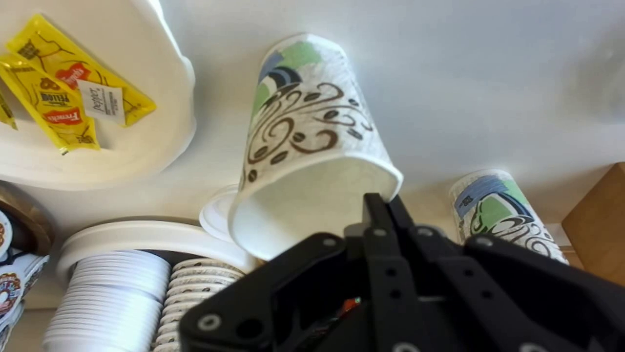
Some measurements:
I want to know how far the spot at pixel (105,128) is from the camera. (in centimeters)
~26.0 centimeters
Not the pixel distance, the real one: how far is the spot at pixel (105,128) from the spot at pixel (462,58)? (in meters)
~0.252 meters
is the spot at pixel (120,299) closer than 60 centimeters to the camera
yes
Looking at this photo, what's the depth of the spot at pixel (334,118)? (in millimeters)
~156 millimeters
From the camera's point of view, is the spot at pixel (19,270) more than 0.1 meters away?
yes
